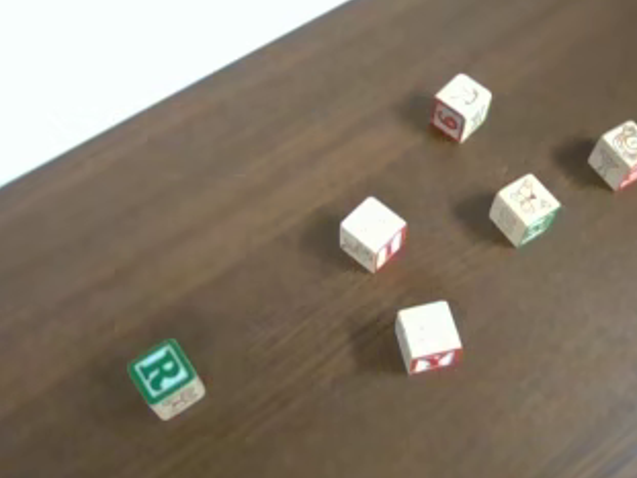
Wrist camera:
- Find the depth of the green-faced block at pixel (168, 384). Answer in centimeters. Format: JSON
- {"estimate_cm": 36.9}
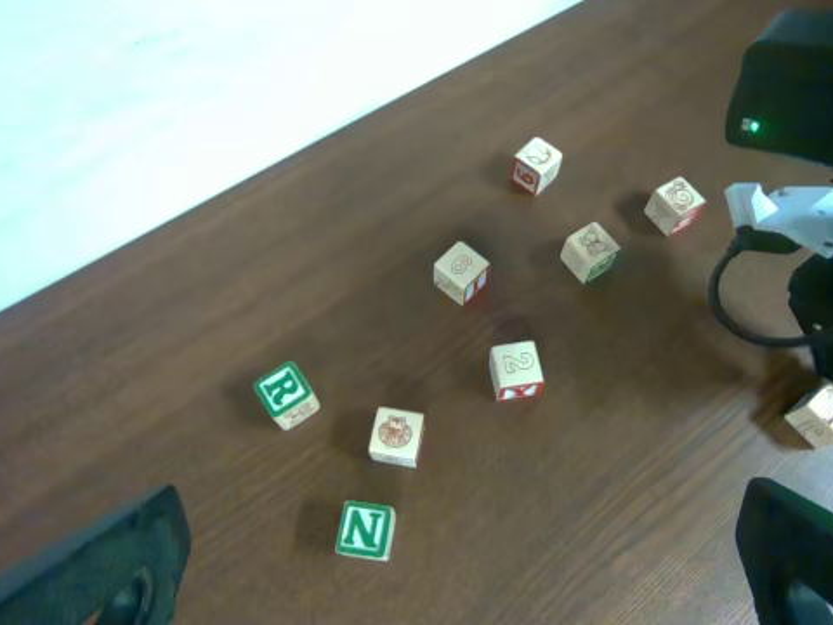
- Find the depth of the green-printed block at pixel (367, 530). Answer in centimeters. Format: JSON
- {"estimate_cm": 33.5}
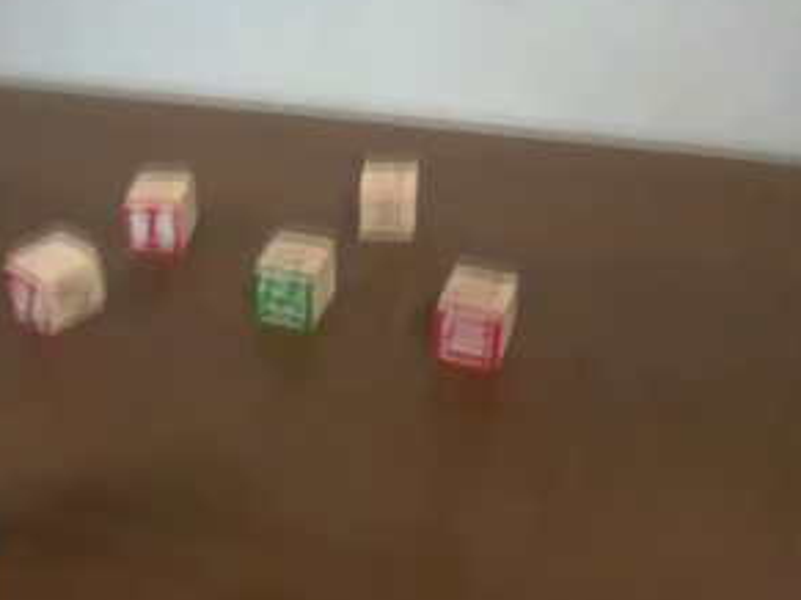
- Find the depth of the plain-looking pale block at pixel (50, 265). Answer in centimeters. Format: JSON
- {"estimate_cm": 41.4}
